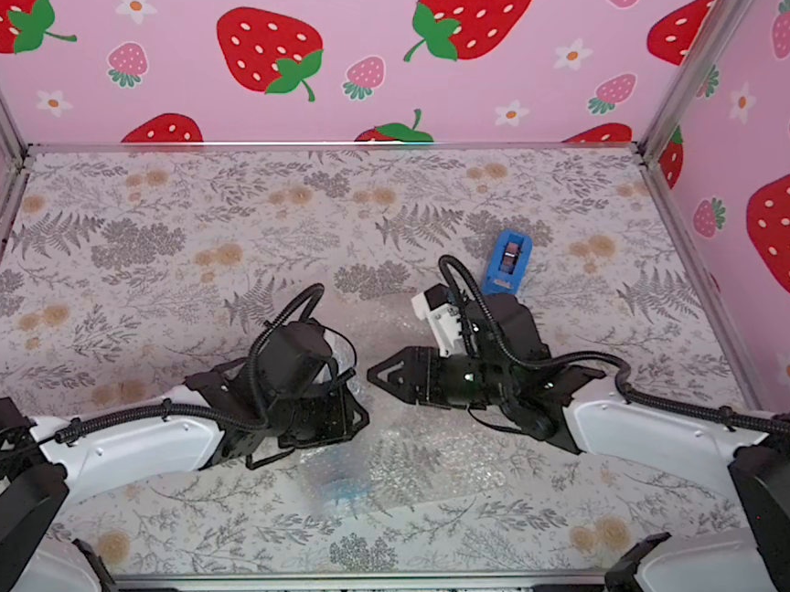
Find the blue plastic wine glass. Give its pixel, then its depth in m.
(336, 482), 0.782 m
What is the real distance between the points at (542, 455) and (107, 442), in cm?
61.0
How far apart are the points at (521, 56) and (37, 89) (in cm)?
84.0
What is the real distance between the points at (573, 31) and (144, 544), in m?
0.991
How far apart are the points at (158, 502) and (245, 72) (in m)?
0.690
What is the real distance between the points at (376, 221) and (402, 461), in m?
0.407
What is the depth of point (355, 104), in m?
1.204
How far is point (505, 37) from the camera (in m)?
1.106
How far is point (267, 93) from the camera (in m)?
1.185
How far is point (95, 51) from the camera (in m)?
1.112
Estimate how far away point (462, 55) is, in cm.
113.3
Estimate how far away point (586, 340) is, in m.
0.990
